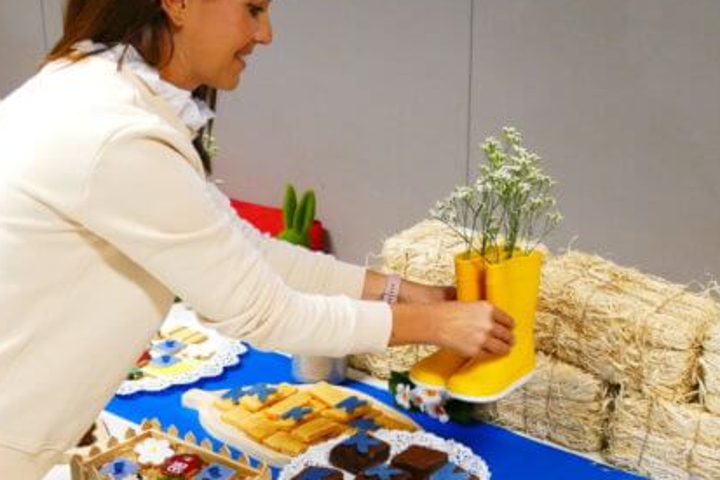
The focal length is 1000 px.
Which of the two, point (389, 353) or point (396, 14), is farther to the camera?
point (396, 14)

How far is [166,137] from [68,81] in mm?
155

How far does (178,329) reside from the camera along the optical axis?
2.53 metres

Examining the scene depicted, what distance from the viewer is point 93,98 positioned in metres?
1.34

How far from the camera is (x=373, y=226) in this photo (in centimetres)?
437

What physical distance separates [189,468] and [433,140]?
2.43m

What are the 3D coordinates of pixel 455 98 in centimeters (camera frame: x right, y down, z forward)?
(38, -56, 392)

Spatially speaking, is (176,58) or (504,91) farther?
(504,91)

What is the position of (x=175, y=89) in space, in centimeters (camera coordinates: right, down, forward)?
(-26, -21, 145)

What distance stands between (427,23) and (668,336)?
2.38 metres

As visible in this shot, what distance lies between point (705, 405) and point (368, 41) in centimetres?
265

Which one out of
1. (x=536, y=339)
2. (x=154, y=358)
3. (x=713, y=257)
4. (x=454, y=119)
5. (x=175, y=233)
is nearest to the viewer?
(x=175, y=233)

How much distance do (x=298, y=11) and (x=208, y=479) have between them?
2907mm

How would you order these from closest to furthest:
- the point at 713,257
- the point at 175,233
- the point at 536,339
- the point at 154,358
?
the point at 175,233 → the point at 536,339 → the point at 154,358 → the point at 713,257

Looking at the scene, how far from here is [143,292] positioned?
4.68ft

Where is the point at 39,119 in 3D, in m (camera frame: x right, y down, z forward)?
(-0.41, -0.16, 1.34)

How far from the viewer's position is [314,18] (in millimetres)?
4287

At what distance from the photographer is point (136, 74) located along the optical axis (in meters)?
1.41

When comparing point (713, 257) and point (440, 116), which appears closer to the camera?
point (713, 257)

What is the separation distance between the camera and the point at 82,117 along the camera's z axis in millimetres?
1321

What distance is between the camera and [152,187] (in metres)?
1.33

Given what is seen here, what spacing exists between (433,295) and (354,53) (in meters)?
2.49

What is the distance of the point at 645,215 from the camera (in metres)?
3.49
